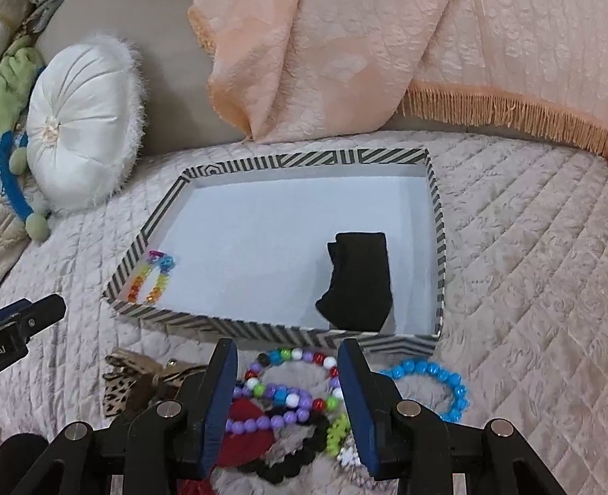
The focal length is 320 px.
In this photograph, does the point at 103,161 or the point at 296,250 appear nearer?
the point at 296,250

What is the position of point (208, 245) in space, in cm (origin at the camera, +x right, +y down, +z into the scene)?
(-10.9, -0.2, 35.2)

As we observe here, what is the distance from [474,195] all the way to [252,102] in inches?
13.82

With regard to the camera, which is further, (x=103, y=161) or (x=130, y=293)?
(x=103, y=161)

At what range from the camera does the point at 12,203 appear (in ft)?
1.651

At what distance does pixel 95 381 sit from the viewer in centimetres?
25.6

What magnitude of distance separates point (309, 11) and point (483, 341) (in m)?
0.449

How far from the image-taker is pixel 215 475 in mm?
180

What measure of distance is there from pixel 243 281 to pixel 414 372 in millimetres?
179

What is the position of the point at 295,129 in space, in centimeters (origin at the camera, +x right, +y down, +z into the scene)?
(-1.2, -18.3, 47.0)

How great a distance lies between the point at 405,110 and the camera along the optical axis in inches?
15.73

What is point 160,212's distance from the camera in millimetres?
383

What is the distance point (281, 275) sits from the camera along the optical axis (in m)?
0.299

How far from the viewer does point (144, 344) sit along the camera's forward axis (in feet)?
0.922

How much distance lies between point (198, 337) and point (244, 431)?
4.55 inches

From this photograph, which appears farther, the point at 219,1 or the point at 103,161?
the point at 103,161

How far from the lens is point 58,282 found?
39.3 centimetres

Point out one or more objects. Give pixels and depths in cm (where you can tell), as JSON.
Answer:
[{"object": "black bead bracelet", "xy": [294, 456]}, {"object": "peach fringed blanket", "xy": [434, 29], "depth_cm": 30.4}, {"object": "black fabric band", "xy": [357, 280]}, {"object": "blue bead bracelet", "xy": [426, 387]}, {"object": "multicolour bead necklace", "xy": [279, 384]}]
